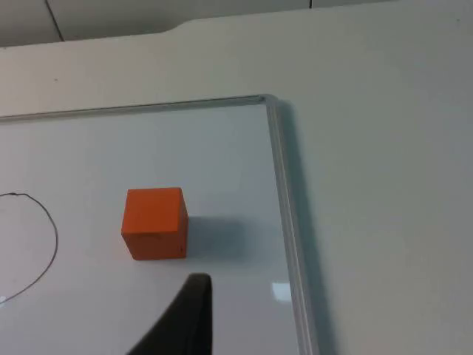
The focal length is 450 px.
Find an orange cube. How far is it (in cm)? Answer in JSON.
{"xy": [155, 225], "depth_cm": 39.5}
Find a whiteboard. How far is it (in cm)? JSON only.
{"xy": [99, 299], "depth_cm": 41.0}
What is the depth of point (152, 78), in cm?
63.4
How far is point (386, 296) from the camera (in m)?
0.395
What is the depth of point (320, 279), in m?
0.411
